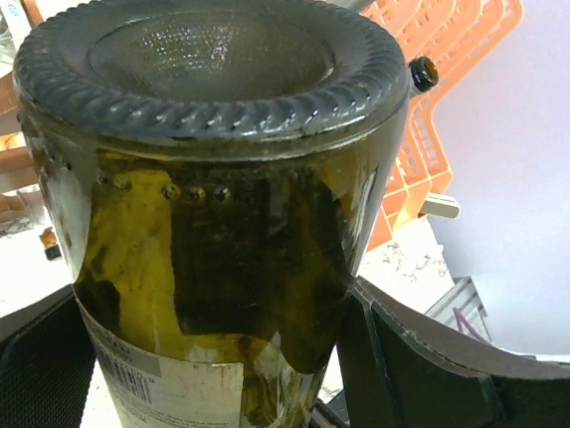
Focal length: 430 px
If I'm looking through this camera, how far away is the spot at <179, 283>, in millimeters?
73 millimeters
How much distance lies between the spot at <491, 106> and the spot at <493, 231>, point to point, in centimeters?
23.5 centimeters
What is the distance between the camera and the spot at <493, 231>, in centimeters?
86.3 centimeters
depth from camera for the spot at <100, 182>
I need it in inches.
2.5 inches
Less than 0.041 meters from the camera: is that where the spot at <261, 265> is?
No
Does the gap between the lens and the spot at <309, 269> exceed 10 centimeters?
No
